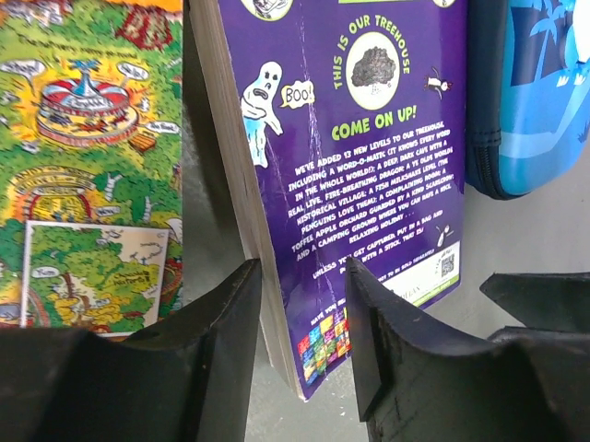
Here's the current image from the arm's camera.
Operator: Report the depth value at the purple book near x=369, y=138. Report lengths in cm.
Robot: 15.3
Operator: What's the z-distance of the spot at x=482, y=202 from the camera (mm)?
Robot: 247
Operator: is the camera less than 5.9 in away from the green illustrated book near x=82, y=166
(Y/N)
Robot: Y
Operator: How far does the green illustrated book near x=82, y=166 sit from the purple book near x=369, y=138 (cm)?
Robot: 10.6
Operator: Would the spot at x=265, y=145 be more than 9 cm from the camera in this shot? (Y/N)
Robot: Y
